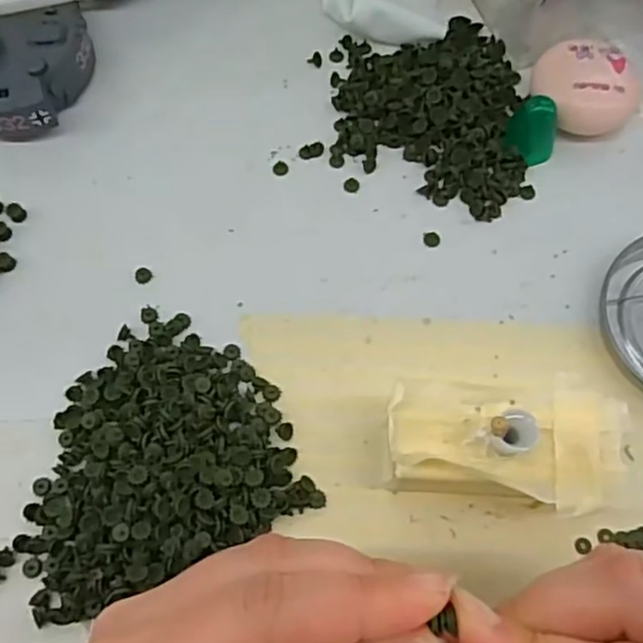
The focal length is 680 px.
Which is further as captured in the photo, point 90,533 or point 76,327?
point 76,327

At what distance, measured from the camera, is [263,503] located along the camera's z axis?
255mm

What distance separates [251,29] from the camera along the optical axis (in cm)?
34.9

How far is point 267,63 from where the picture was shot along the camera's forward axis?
339 mm

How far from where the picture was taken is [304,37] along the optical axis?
343mm

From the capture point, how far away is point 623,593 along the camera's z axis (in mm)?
157

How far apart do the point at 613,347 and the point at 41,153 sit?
0.271 meters

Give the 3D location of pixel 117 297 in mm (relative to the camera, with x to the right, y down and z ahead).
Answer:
(-88, -10, 294)

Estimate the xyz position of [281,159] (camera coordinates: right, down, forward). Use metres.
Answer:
(-0.019, -0.076, 0.318)

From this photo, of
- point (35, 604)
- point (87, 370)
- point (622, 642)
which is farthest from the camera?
point (87, 370)

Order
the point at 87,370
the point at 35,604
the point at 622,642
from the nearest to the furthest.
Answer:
1. the point at 622,642
2. the point at 35,604
3. the point at 87,370

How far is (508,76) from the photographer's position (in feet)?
1.076

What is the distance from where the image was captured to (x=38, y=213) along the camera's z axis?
0.311 meters

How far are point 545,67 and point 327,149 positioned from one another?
10.7 cm

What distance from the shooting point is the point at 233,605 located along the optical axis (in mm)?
157

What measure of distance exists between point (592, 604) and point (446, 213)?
187 millimetres

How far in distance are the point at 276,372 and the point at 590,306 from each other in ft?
0.444

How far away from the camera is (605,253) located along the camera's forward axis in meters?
0.299

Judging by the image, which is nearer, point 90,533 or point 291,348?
point 90,533

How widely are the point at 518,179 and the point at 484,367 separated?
0.298 feet

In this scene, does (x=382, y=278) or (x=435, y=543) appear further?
(x=382, y=278)

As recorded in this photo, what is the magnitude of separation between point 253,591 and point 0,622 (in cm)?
14.3

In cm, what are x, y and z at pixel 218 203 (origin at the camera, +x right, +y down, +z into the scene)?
(-4.7, -5.5, 31.3)
